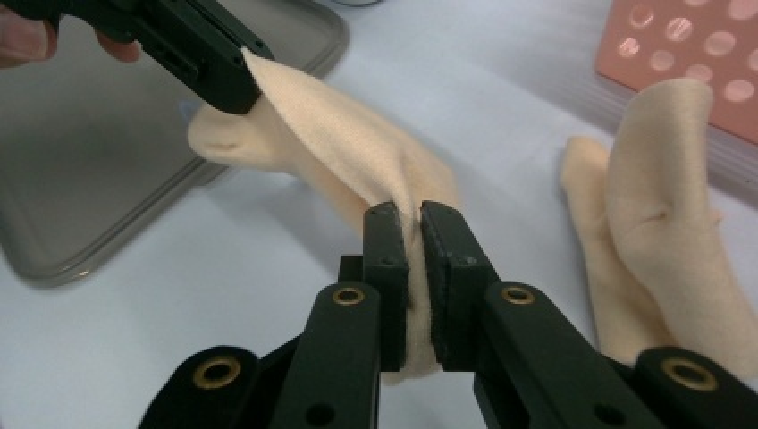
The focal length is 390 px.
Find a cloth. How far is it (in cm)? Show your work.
Position in the image: (667, 294)
Opposite edges: (585, 253), (716, 227)
Size in the image = sqrt((716 - 585)**2 + (253 - 227)**2) = 134 px
Physical size ~ 4.1 cm
Depth = focal length * physical size / size in the image = 390 * 4.1 / 134 = 11.9 cm
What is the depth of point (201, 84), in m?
0.126
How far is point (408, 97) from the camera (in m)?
0.215
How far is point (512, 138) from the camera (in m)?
0.189
